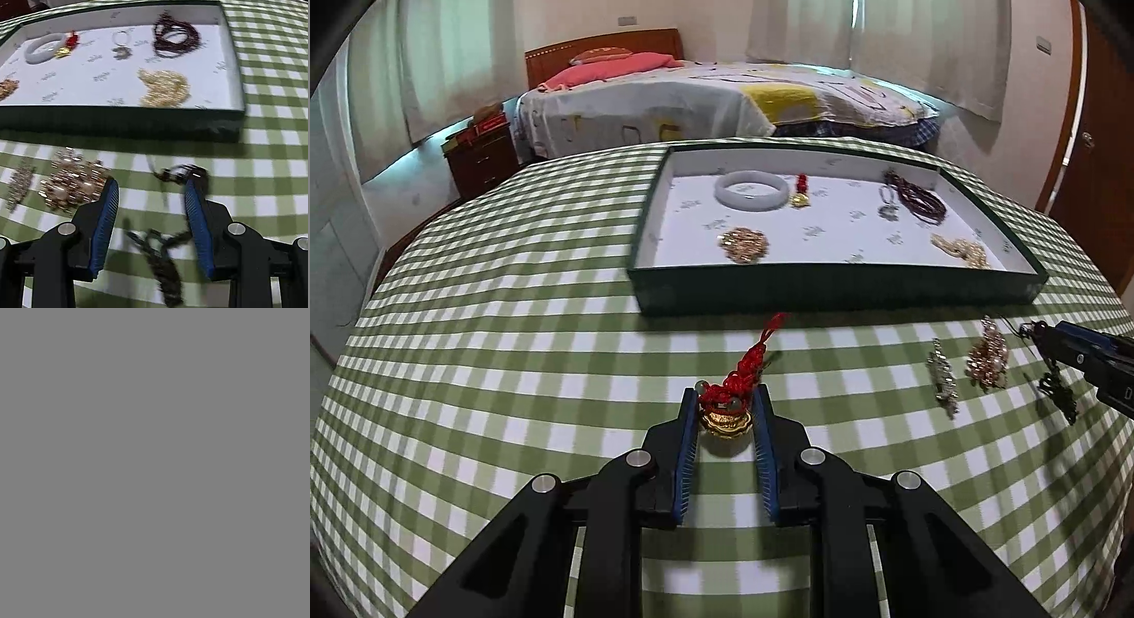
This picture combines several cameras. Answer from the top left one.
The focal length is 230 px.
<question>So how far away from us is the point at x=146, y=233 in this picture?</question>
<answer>Around 0.140 meters.</answer>
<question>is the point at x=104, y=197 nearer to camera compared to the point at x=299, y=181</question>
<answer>yes</answer>
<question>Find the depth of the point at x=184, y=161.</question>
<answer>Approximately 0.167 meters.</answer>
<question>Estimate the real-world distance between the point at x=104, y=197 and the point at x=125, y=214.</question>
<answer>Looks like 0.051 meters.</answer>
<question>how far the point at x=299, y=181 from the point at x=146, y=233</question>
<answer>It comes to 0.112 meters.</answer>
